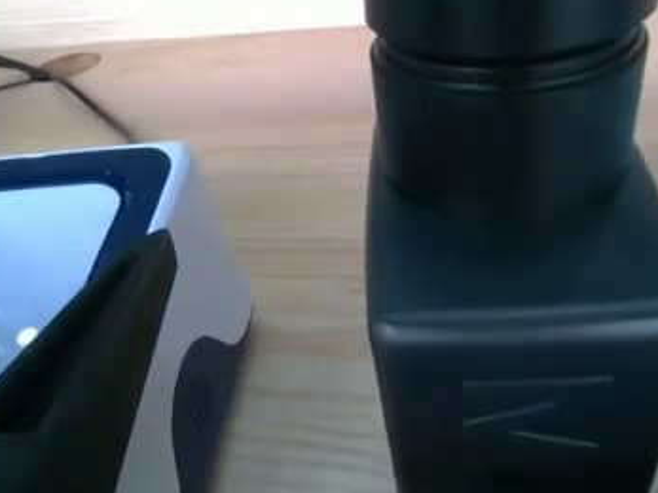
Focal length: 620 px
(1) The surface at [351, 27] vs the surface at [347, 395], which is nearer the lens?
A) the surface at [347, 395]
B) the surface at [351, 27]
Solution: A
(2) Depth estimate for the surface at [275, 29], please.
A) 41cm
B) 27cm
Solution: A
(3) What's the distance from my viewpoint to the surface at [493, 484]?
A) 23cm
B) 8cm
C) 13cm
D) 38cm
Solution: B
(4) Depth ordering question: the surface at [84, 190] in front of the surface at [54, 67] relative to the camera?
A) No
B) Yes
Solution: B
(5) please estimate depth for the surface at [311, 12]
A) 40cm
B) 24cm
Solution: A
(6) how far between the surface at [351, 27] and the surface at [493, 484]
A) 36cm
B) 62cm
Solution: A
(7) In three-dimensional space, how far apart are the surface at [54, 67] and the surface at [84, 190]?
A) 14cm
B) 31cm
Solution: B
